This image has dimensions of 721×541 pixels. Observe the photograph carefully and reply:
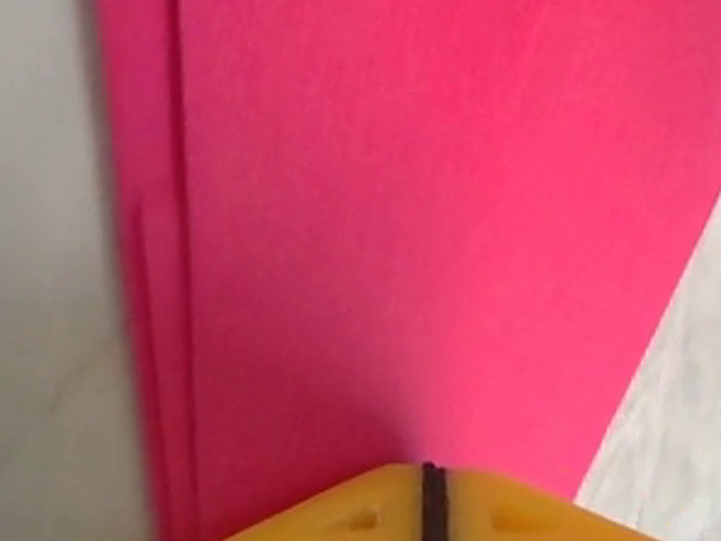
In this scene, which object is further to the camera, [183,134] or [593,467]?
[593,467]

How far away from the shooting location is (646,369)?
12.0 centimetres

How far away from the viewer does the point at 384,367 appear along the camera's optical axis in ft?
0.303

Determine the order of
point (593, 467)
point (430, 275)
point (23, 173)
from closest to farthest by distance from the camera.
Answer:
point (23, 173), point (430, 275), point (593, 467)

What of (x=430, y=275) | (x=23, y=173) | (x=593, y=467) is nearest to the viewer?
(x=23, y=173)

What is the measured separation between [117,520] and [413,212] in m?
0.037

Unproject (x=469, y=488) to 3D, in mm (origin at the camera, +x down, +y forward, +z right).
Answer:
(19, 86, 10)

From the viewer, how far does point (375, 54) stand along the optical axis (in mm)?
84

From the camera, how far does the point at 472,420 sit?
0.333ft

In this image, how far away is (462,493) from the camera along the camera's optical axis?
0.280 ft

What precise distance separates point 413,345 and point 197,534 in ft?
0.085

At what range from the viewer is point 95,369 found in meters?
0.076

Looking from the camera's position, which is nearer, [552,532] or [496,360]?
[552,532]

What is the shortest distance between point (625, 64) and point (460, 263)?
3.2cm

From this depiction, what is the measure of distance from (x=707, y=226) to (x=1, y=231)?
0.292 ft

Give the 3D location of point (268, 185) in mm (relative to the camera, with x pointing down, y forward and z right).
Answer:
(-7, 81, -8)

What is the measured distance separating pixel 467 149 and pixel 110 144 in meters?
0.036

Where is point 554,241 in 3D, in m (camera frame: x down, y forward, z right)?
(-0.003, 0.104, 0.021)

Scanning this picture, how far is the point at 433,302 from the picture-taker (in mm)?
94

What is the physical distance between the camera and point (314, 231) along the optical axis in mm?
84

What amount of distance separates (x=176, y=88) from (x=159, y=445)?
29mm

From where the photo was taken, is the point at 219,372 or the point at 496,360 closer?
the point at 219,372

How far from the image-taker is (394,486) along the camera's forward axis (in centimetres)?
8.8
